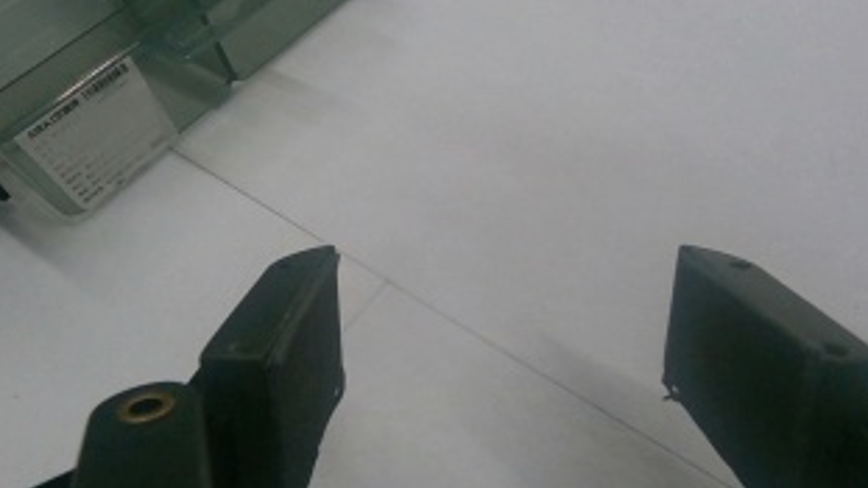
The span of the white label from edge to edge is 3.3 cm.
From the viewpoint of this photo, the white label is 16.2 cm away.
